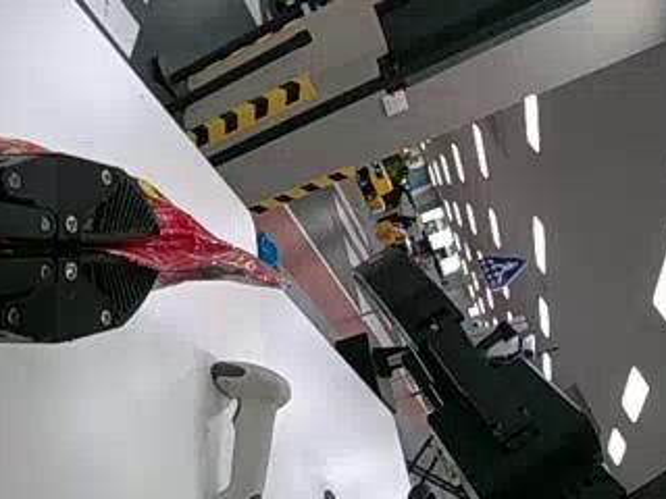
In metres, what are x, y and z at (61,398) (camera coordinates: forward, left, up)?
(0.318, 0.200, -0.110)

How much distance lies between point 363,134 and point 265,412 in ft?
7.690

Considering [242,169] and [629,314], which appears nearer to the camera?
[242,169]

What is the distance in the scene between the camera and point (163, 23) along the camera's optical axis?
2873 mm

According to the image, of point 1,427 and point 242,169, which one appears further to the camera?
point 242,169

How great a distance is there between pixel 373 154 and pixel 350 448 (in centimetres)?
199.5

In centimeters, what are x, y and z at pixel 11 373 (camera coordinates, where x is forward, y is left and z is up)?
(28.8, 21.7, -8.4)

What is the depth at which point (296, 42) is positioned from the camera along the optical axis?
2209mm

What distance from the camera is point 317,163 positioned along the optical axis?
2.734m

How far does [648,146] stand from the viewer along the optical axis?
332.1 centimetres

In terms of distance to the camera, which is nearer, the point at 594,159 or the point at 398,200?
the point at 594,159

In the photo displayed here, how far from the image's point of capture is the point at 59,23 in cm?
47.1

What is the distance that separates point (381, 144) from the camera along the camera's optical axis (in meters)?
2.708

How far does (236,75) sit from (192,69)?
499 millimetres

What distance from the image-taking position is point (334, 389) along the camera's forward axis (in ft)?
3.656

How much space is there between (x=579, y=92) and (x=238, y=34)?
348.0 cm

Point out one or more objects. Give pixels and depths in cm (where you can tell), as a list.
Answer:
- pale scanner [252, 423]: 47.0 cm
- red bag [190, 248]

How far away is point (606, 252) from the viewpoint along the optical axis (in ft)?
15.481
